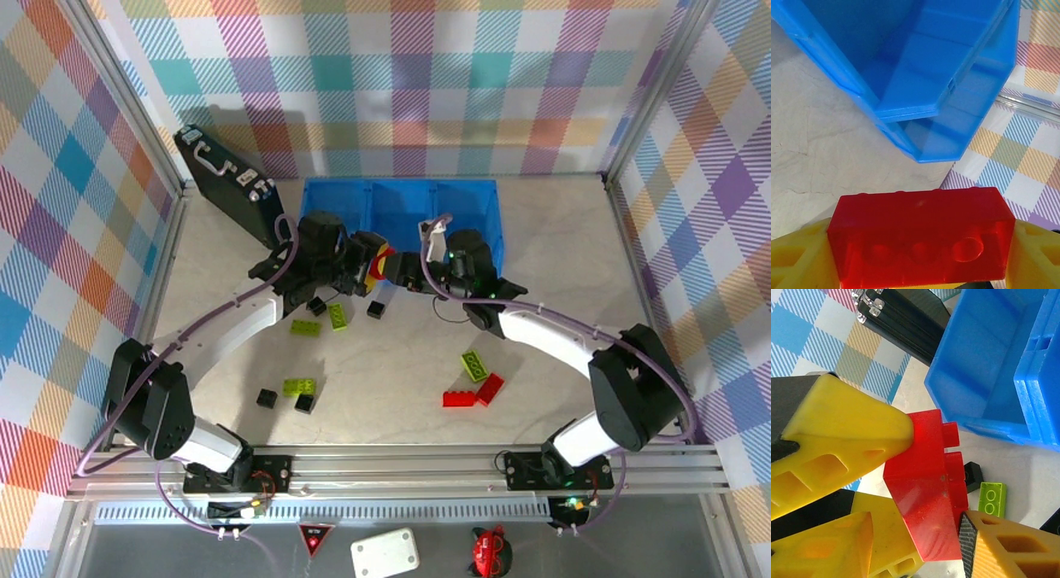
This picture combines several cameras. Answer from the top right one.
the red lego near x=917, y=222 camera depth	0.08 m
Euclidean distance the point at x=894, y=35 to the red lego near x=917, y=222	0.27 m
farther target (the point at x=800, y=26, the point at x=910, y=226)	the point at x=800, y=26
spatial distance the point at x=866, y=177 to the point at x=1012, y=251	0.33 m
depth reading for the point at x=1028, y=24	0.50 m
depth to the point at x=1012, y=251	0.08 m
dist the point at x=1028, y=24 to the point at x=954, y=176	0.46 m
